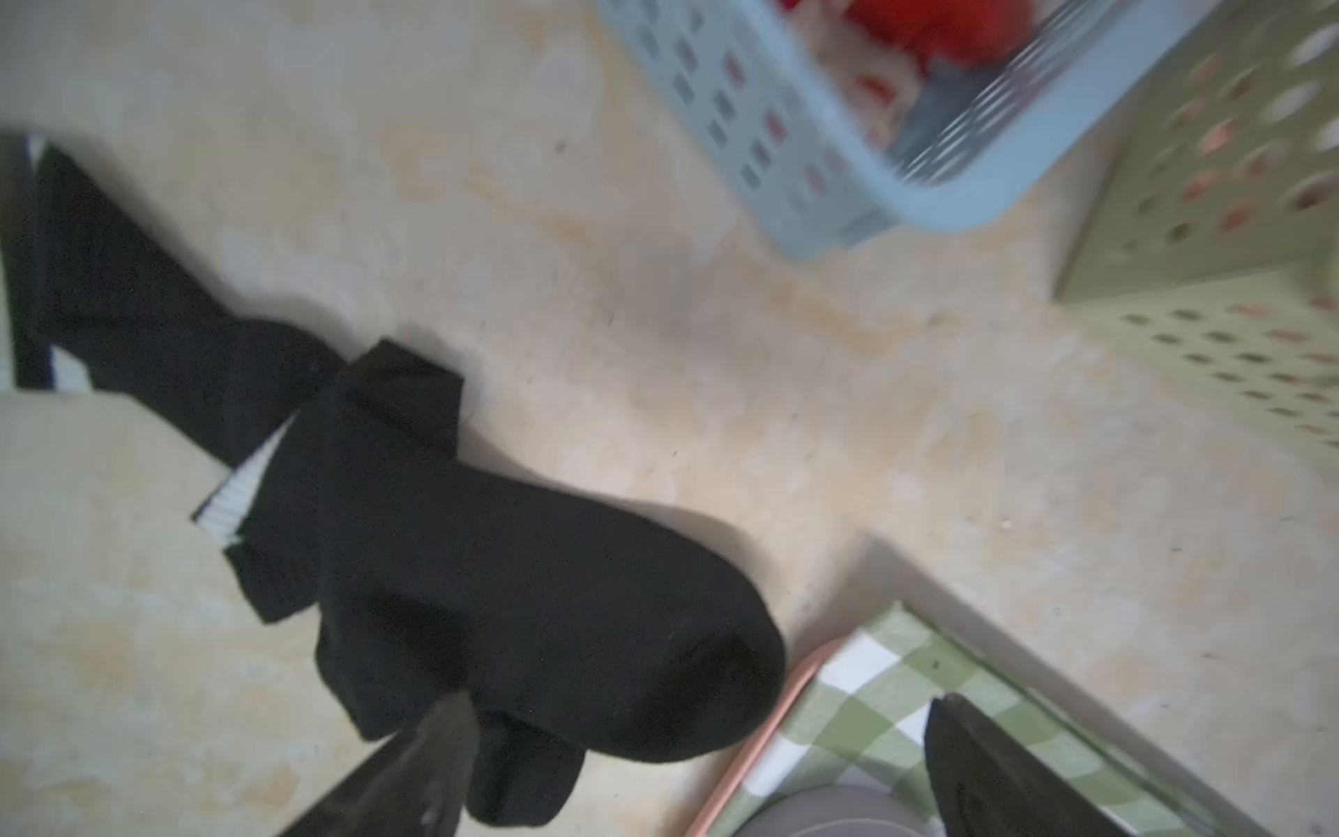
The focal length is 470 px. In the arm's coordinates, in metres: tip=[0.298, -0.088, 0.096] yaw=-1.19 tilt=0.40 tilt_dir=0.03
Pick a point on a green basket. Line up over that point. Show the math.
Green basket: pixel (1206, 263)
Where the gripper would land: (656, 569)
Offset right in the image ≈ 0.150 m
Offset up in the image ≈ 0.093 m
Image right, in the arm's axes = (cos(yaw), sin(yaw)) = (cos(-1.19), sin(-1.19)) = (0.372, -0.928)
Image up, in the arm's axes = (-sin(yaw), cos(yaw)) = (0.928, 0.372)
Move = offset right · image right + offset up · image up = 0.150 · (0.372, -0.928) + 0.093 · (0.928, 0.372) = (0.142, -0.105) m
New position = tip + move = (0.298, -0.088) + (0.142, -0.105) = (0.440, -0.193) m
Length of the move = √(0.142² + (-0.105)²) = 0.177 m
Already lined up (within 0.02 m)? 0.177 ≥ 0.02, so no
